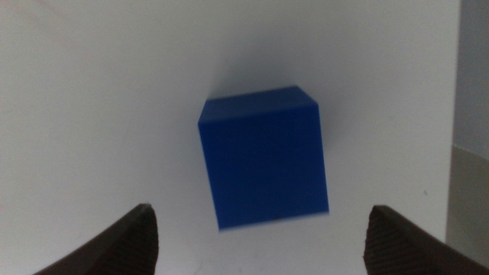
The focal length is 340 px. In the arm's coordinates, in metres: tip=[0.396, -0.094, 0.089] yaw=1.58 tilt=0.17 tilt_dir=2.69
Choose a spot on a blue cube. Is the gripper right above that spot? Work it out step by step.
Blue cube: at (260, 127)
Going straight down, the gripper lands at: (254, 206)
Gap right in the picture ~ 0.002 m
Gap up in the picture ~ 0.033 m
Picture right, in the arm's axes = (cos(yaw), sin(yaw)) = (cos(1.58), sin(1.58)) = (-0.009, 1.000)
Picture up, in the arm's axes = (-sin(yaw), cos(yaw)) = (-1.000, -0.009)
Move = gap right * picture right + gap up * picture up = 0.002 * (-0.009, 1.000) + 0.033 * (-1.000, -0.009) = (-0.033, 0.002) m
Goal = tip + move = (0.396, -0.094) + (-0.033, 0.002) = (0.363, -0.092) m
Distance to move = sqrt((-0.033)**2 + 0.002**2) = 0.033 m
Lined up (within 0.02 m)? 0.033 >= 0.02, so no
